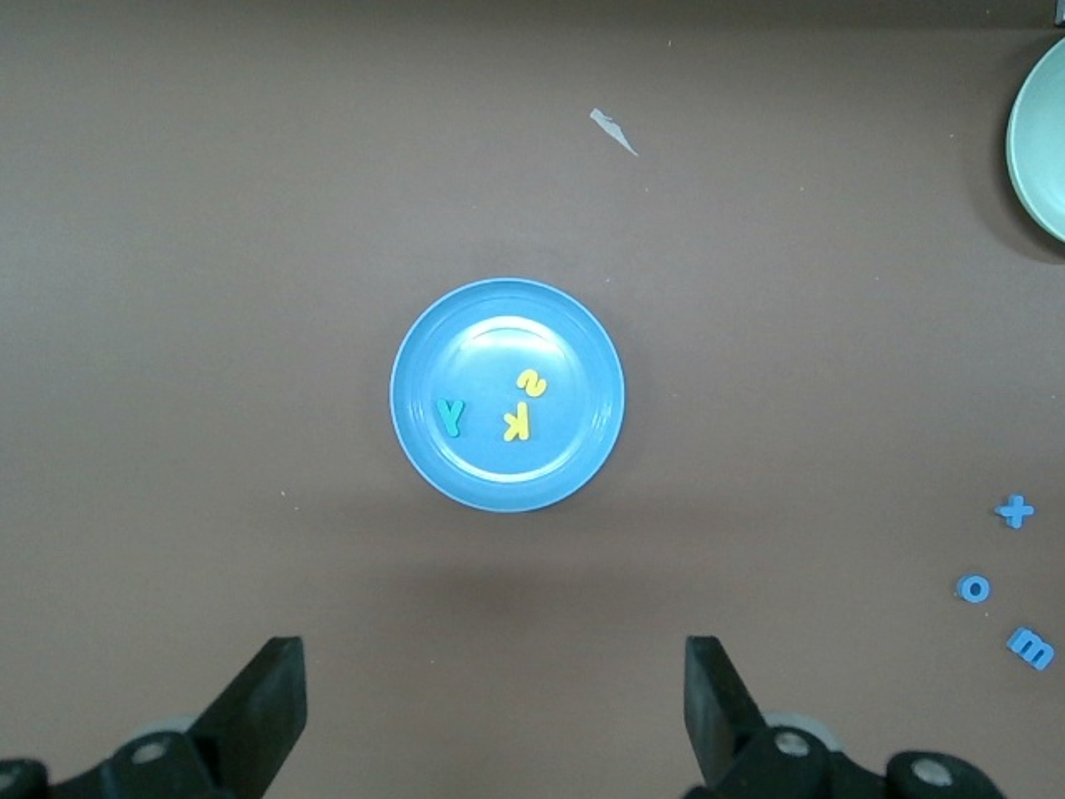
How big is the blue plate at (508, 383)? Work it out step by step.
Physical size ~ 19.8 cm
Opposite edges: (507, 278), (507, 511)
Size in pixels = 511 - 278 = 233 px
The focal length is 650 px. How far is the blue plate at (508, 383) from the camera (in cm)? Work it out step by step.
Distance from the camera = focal length * physical size / size in pixels = 650 * 19.8 / 233 = 55.2 cm
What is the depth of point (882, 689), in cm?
58.5
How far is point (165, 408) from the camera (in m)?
0.568
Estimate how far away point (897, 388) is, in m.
0.569
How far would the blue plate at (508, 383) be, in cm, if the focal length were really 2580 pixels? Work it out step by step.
Distance from the camera = focal length * physical size / size in pixels = 2580 * 19.8 / 233 = 219.2 cm
